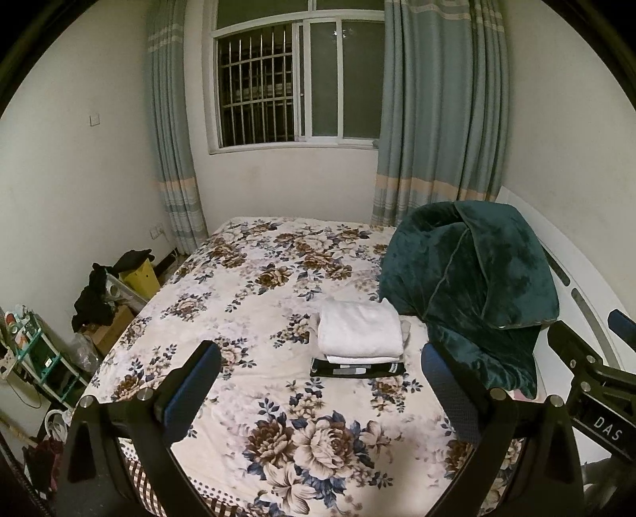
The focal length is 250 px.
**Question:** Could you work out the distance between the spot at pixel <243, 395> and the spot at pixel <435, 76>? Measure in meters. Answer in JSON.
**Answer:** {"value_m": 1.714}

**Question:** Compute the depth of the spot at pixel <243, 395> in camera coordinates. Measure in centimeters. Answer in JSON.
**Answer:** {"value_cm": 61.7}

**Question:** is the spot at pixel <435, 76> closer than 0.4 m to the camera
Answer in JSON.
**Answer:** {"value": false}

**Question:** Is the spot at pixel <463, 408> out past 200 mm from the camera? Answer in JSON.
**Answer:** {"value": false}

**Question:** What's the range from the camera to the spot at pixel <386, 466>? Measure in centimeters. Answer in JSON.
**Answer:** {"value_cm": 44.4}

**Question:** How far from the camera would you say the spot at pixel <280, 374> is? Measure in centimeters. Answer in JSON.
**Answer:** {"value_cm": 68.4}

